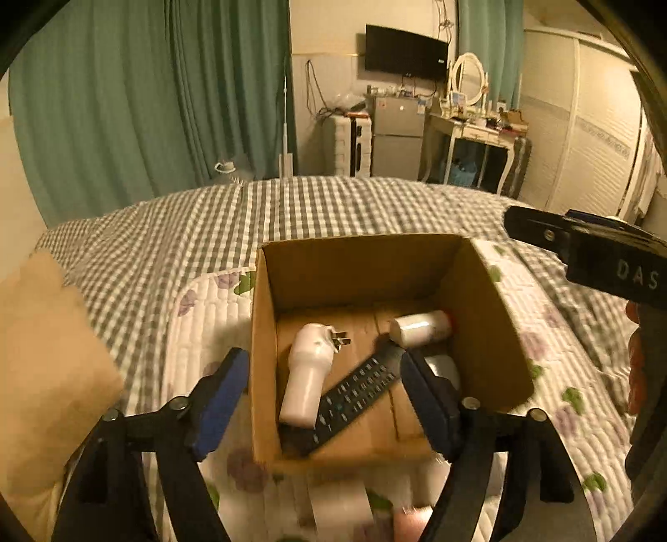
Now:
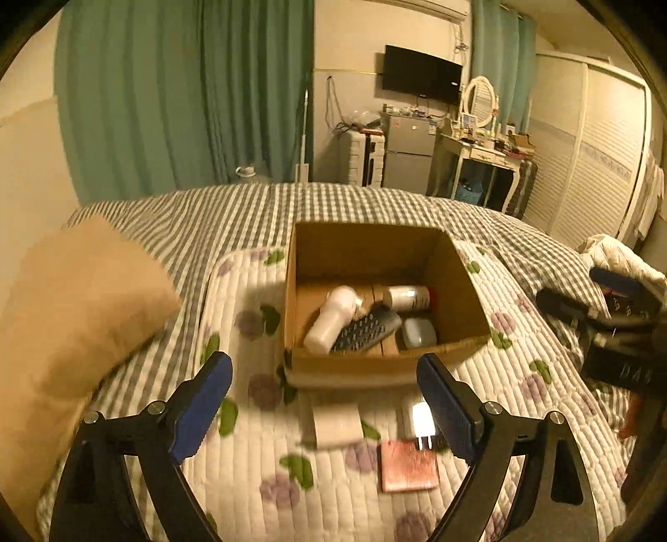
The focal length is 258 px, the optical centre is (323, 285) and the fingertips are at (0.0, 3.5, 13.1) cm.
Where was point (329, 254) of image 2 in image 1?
[313, 277]
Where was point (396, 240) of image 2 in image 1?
[402, 253]
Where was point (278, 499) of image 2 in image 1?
out of view
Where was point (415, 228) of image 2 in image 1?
[427, 236]
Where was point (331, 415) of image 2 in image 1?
[333, 495]
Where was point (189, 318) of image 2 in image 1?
[145, 383]
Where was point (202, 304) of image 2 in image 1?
[161, 360]
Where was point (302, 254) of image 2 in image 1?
[276, 282]
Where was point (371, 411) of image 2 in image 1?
[380, 480]
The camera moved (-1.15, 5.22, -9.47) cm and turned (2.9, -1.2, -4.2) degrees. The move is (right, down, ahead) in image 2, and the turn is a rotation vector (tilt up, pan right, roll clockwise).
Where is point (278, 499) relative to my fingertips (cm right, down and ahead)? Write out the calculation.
Same point in image 1: out of view, so can't triangulate
Depth by eye ≈ 18.7 cm
Right of the camera ≈ -4.5 cm
Down from the camera ≈ 21.2 cm
Offset = (right, down, depth) - fingertips = (-4.5, 21.2, 18.7) - (0.0, 3.5, 13.1) = (-4.5, 17.7, 5.6) cm
Would closing now pinch that exact spot? no
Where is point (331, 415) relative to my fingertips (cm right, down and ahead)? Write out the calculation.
Same point in image 1: (333, 495)
Lens distortion: too large to triangulate
Depth by eye ≈ 25.4 cm
Right of the camera ≈ 0.9 cm
Down from the camera ≈ 14.0 cm
Offset = (right, down, depth) - fingertips = (0.9, 14.0, 25.4) - (0.0, 3.5, 13.1) = (0.9, 10.5, 12.3) cm
Would closing now pinch that exact spot? no
